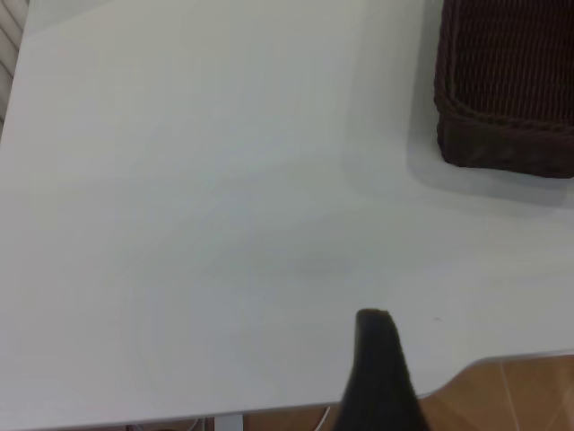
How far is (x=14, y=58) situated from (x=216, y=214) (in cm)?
32.3

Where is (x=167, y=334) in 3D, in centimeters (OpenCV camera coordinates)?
(-10.4, 9.3, 45.6)

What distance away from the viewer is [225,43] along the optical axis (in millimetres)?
593

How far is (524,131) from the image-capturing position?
428mm

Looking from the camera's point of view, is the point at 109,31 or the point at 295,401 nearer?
the point at 295,401

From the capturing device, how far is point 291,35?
594 millimetres

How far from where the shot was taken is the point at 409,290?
0.46 metres

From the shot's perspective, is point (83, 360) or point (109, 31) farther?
point (109, 31)

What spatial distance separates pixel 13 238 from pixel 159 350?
0.18 metres

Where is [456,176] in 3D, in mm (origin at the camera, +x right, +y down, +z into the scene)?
(151, -42, 507)

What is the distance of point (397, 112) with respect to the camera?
0.54 m

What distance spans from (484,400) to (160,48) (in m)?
1.03

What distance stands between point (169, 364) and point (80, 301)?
0.10 metres

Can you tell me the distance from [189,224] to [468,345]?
25.9cm

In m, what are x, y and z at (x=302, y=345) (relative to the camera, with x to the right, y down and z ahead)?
(0.008, 0.100, 0.446)

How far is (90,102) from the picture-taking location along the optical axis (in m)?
0.57

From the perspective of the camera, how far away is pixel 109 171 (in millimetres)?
530

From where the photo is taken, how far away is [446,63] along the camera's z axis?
17.89 inches

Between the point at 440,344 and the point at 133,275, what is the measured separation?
26.5 cm

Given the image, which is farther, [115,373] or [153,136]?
[153,136]

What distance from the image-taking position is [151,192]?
1.696 ft
